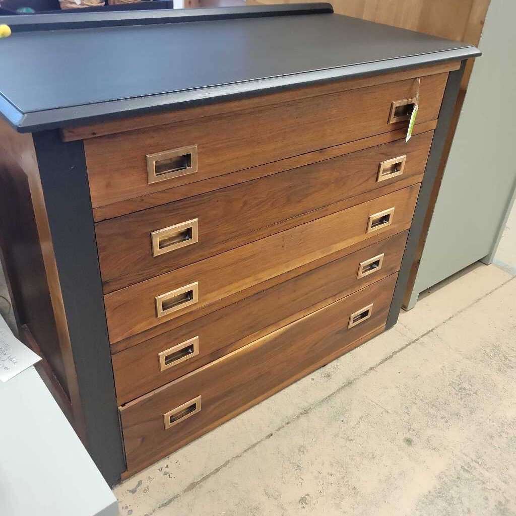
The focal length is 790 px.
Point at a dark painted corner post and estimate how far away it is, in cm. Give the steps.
Pixel: (89, 289)
Edge pixels: (56, 129), (113, 482)
Size in the image = √((113 - 56)² + (482 - 129)²) = 358 px
Actual size ≈ 72.5 cm
Distance = focal length · actual size / size in the image = 790 · 72.5 / 358 = 160.0 cm
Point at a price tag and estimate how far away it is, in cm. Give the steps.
Pixel: (413, 113)
Edge pixels: (405, 143), (421, 78)
Size in the image = √((421 - 405)² + (143 - 78)²) = 67 px
Actual size ≈ 16.7 cm
Distance = focal length · actual size / size in the image = 790 · 16.7 / 67 = 196.9 cm
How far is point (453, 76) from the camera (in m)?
2.07
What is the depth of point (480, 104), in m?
2.27
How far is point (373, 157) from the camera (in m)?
2.02
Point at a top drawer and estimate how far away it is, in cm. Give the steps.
Pixel: (246, 137)
Edge pixels: (89, 174), (443, 91)
Size in the image = √((443 - 89)² + (174 - 91)²) = 364 px
Actual size ≈ 77.0 cm
Distance = focal length · actual size / size in the image = 790 · 77.0 / 364 = 167.1 cm
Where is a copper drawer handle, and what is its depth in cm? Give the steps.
Pixel: (171, 164)
Edge pixels: (147, 172), (196, 155)
Size in the image = √((196 - 147)² + (172 - 155)²) = 52 px
Actual size ≈ 10.6 cm
Distance = focal length · actual size / size in the image = 790 · 10.6 / 52 = 161.0 cm
